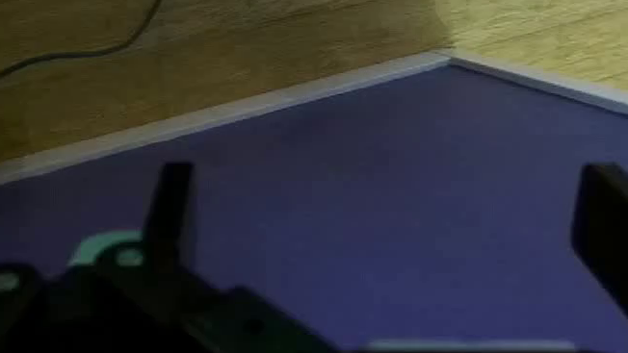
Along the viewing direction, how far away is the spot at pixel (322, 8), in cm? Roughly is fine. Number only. 133
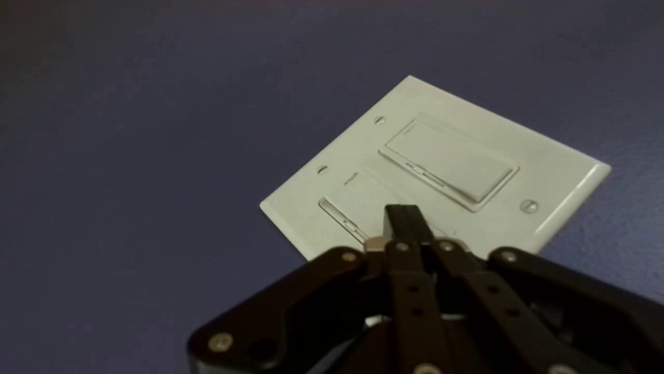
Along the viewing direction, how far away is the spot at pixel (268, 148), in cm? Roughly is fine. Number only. 28
